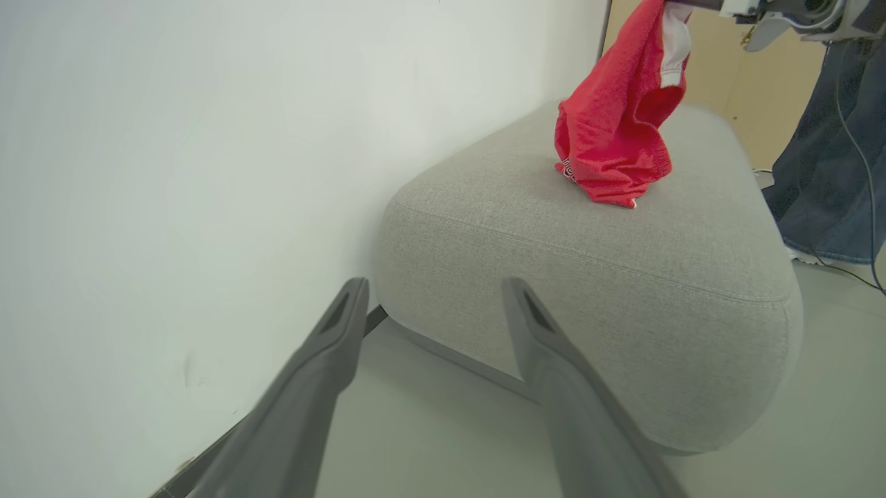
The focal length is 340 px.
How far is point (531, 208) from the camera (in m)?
0.436
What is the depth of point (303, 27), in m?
0.407
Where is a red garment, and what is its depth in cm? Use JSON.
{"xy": [626, 97], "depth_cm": 38.0}
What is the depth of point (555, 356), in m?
0.075
